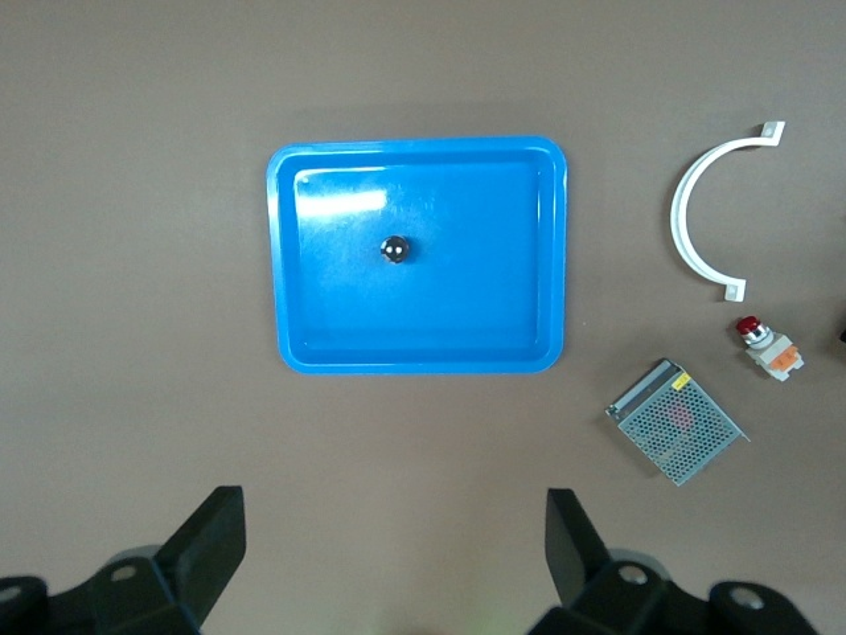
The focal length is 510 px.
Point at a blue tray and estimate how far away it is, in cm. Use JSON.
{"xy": [468, 212], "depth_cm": 59.7}
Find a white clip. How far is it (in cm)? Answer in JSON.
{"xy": [771, 132], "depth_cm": 54.9}
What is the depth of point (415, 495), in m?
0.666
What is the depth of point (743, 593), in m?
0.096
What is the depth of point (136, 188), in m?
0.609
